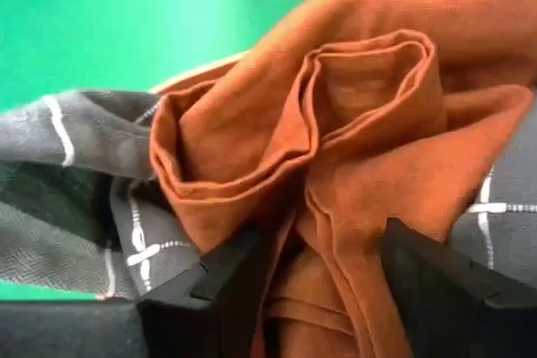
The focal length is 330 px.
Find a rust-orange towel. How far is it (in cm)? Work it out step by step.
Position in the image: (347, 131)
Edge pixels: (158, 176), (483, 176)
Apparent size = 483 - 158 = 325 px
True size: about 9.8 cm
Depth = focal length * true size / apparent size = 330 * 9.8 / 325 = 10.0 cm
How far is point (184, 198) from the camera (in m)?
0.091
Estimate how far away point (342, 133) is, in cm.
10.3
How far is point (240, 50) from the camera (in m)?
0.273
